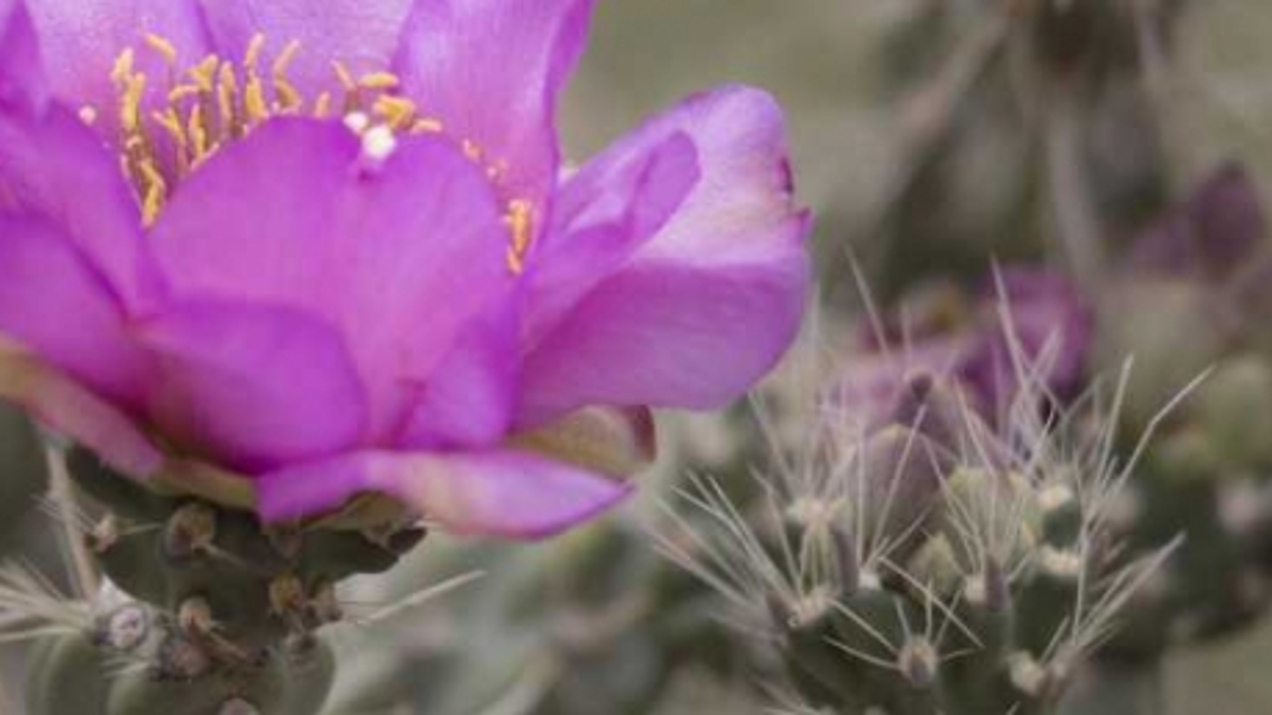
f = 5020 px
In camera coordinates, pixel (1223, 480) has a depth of 39.7 cm.
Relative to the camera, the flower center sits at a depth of 34.2 cm.
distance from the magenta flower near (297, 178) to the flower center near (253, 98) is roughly 2.8 cm
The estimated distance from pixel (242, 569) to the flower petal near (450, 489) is 2.7 cm.
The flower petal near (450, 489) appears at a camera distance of 31.6 cm.
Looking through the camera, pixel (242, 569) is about 33.7 cm away.
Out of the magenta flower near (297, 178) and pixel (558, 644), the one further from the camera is pixel (558, 644).
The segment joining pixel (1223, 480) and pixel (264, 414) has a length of 10.6 cm.
